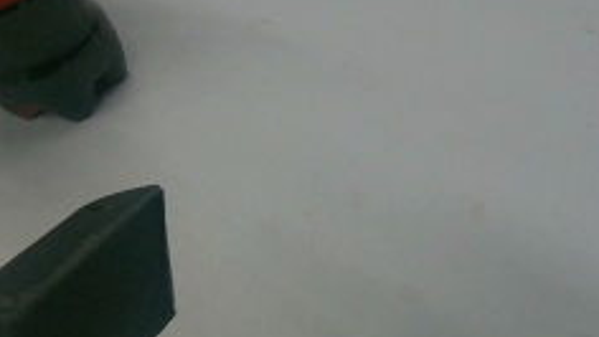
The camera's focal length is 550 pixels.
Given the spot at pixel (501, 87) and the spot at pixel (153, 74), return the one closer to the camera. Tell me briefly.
Should be the spot at pixel (501, 87).
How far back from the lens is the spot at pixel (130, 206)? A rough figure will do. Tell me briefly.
84 mm or so.
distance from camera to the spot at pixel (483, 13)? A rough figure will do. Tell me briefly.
I'd say 266 mm.
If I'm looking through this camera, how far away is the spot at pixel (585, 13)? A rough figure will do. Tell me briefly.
Looks like 254 mm.
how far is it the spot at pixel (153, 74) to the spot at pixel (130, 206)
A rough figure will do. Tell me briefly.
Close to 210 mm.
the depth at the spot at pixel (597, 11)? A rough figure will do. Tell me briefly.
Around 254 mm.
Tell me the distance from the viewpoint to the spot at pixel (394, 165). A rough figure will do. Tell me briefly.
Roughly 224 mm.
